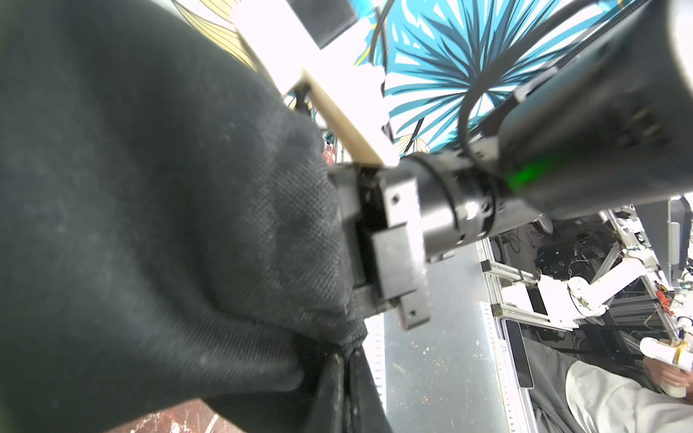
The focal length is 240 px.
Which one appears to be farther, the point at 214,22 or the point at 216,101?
the point at 214,22

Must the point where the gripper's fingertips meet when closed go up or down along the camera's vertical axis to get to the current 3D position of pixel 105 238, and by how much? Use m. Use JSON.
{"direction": "up", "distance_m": 0.045}

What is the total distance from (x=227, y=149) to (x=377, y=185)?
52 mm

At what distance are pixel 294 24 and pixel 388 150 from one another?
2.34 inches

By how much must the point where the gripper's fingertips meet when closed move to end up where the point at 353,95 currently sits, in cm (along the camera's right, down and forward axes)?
(0.3, -9.9, 0.9)

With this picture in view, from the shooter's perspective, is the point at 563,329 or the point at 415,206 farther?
the point at 563,329

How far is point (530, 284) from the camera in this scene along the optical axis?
82.3 cm

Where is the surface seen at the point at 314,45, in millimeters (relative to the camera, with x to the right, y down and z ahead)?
(-13, -65, 98)

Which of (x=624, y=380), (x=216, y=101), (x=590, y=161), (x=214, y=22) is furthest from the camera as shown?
(x=624, y=380)

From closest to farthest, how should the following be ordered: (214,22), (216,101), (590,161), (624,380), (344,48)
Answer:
(216,101)
(590,161)
(344,48)
(214,22)
(624,380)

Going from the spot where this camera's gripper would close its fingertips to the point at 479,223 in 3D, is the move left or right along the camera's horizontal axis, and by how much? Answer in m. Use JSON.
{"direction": "right", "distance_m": 0.069}

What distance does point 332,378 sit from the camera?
0.243ft

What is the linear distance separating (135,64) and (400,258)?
0.09 metres

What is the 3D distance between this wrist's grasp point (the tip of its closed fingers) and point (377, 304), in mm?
24

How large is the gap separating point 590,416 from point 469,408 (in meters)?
0.57

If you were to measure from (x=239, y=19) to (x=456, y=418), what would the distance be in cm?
63.9

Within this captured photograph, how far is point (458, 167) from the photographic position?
0.420 feet

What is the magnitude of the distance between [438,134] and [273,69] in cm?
62.9

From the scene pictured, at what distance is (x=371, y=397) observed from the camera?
0.07m

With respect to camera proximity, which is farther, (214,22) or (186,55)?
(214,22)

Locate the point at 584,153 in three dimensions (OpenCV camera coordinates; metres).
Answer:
(0.081, -0.020, 0.082)

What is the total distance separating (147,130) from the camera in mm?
61

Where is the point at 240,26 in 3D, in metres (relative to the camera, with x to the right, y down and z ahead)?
(-0.040, -0.067, 0.091)

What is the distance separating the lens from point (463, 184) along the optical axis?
4.87 inches

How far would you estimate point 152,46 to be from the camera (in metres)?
0.06

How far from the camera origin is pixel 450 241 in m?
0.12

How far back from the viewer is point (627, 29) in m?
0.07
